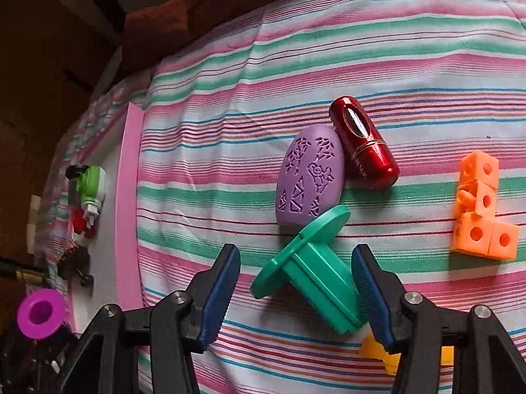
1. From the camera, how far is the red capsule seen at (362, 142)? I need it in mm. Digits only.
150
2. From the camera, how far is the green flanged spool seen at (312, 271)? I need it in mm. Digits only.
119
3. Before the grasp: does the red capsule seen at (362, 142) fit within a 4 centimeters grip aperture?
yep
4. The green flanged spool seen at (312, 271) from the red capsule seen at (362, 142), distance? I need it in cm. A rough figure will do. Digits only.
8
